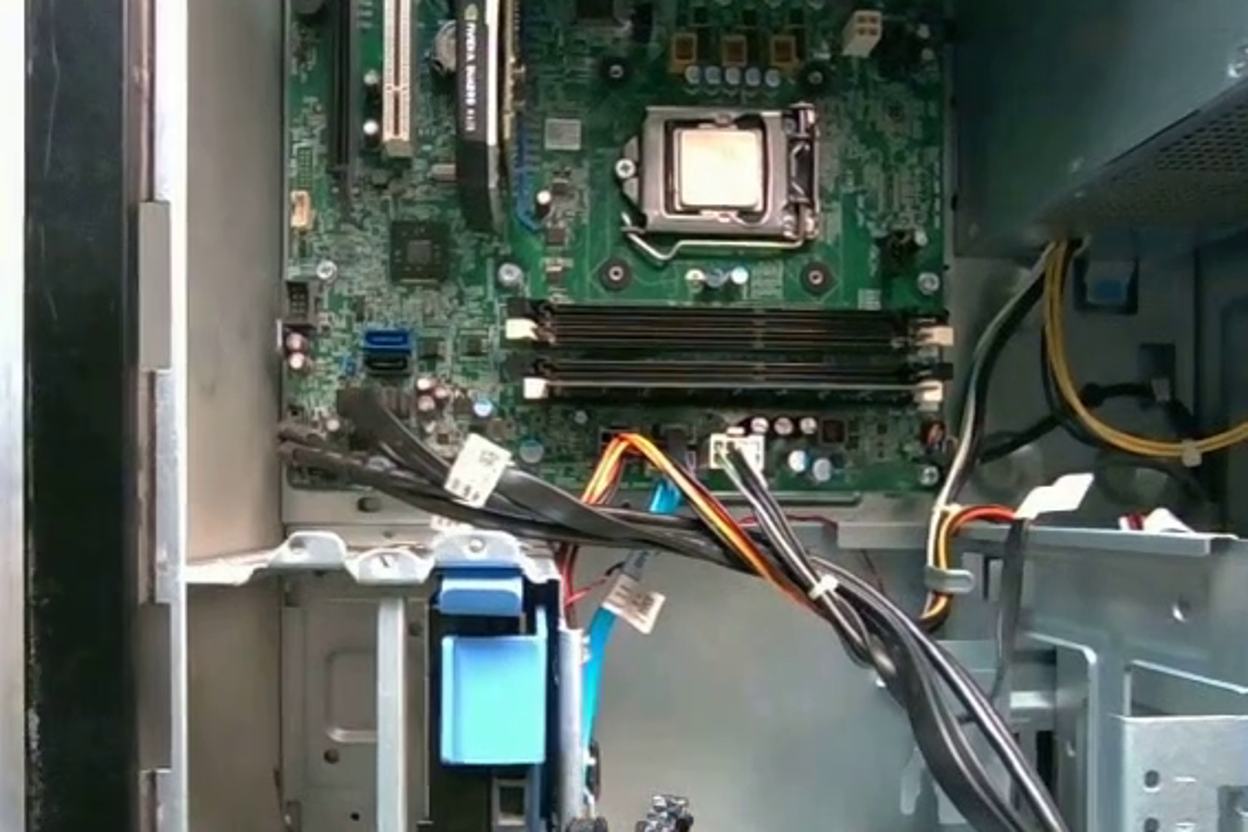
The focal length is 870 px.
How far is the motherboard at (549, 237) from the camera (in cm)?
32.2
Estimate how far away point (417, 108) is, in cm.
31.2
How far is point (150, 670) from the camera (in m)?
0.16
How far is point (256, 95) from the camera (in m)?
0.28
